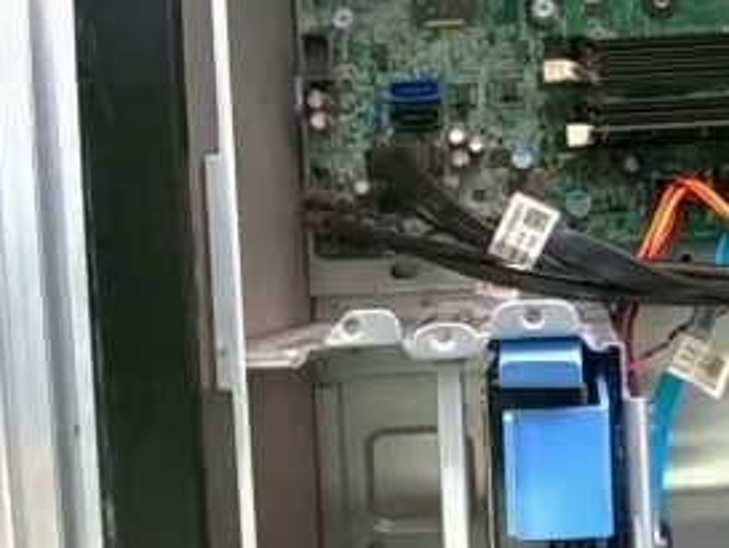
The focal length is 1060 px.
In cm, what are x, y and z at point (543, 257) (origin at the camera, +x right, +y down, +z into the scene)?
(4.8, -0.4, 28.0)

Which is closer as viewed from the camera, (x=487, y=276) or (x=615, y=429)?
(x=615, y=429)

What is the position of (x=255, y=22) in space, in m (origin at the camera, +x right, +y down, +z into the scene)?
(-0.030, -0.070, 0.304)

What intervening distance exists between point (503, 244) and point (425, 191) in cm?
2.8

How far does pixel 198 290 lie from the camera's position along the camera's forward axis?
0.672 ft

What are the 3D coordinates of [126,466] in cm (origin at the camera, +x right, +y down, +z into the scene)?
(-4.3, 3.5, 20.5)

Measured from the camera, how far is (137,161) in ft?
0.67

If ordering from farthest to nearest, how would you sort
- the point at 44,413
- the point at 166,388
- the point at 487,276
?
the point at 44,413
the point at 487,276
the point at 166,388

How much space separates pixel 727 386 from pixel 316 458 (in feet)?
0.47

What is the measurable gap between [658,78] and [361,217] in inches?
4.16

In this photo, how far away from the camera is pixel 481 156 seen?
347mm

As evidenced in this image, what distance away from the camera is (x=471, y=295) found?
1.170ft

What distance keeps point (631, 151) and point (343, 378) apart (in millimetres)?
126

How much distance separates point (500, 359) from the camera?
20.9 cm

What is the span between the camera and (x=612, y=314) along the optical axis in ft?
0.98

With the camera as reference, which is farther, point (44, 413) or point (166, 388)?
point (44, 413)

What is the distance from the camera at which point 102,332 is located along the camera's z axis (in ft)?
0.67

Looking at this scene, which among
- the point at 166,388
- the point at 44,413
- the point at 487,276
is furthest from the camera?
the point at 44,413

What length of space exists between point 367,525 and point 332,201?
0.388 feet

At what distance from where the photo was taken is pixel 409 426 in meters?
0.37

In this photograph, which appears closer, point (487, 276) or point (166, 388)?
point (166, 388)

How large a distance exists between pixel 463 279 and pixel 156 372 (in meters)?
0.17

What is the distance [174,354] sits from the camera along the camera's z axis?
0.20 m
